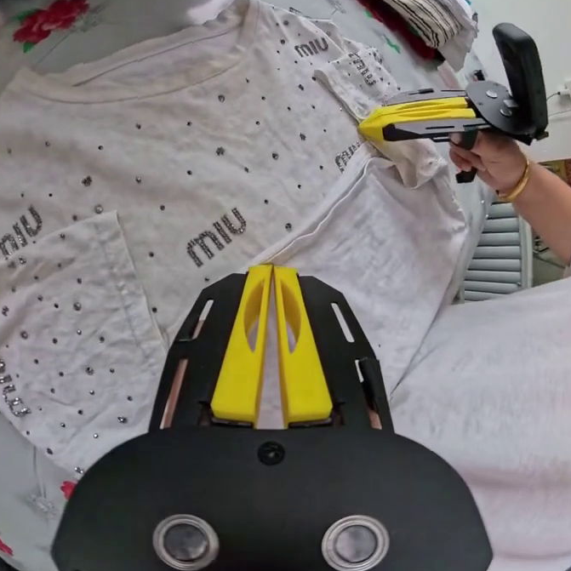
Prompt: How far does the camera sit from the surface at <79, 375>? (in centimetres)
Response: About 11.6 cm.

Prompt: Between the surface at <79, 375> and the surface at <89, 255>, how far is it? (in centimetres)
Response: About 8.0 cm.

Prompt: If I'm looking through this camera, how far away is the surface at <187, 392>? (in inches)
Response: About 2.6 in.

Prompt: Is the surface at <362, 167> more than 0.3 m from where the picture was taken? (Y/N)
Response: N.

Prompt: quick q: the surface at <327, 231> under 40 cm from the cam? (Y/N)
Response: Y.

